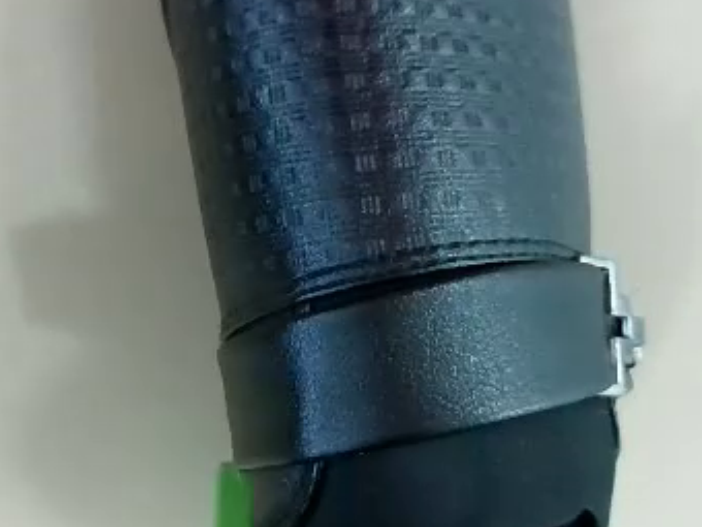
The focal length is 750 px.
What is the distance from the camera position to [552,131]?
0.110 meters

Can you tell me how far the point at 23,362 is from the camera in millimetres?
190

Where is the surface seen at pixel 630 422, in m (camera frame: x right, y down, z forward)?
(0.101, 0.055, 0.253)

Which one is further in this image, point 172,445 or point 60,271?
point 172,445

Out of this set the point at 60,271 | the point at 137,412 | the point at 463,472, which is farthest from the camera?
the point at 137,412

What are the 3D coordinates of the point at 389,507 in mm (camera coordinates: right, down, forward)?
(5, 31, 92)

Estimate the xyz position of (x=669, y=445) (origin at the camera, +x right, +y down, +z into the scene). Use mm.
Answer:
(124, 67, 265)

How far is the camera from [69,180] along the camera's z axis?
0.563 ft

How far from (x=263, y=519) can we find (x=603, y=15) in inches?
5.98

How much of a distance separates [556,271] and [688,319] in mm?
163

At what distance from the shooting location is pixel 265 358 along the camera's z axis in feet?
0.328

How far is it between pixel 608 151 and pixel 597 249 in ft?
0.100

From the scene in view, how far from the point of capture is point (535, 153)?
10.6cm

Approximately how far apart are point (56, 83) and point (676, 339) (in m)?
0.207

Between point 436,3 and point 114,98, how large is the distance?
90mm

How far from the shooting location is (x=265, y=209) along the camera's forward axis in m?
0.101

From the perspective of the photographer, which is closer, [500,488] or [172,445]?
[500,488]

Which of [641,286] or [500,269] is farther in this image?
[641,286]

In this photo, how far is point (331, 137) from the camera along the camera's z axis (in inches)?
3.88

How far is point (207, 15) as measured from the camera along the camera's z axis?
0.111m

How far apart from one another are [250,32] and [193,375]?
121mm

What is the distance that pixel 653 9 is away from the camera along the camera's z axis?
18.5 cm

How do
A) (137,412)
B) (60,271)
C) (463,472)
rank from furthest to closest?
(137,412) → (60,271) → (463,472)
